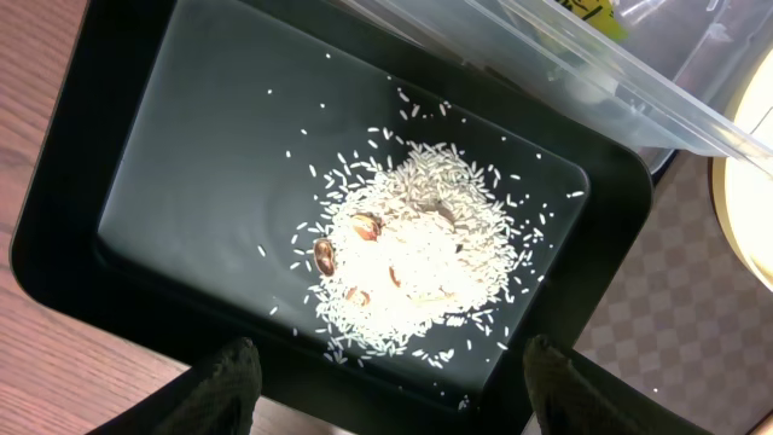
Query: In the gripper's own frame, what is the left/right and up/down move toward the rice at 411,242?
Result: Right 1.3 centimetres, down 3.4 centimetres.
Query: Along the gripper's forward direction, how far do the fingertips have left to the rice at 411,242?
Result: 11.7 centimetres.
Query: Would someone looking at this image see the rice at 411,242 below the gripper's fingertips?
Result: No.
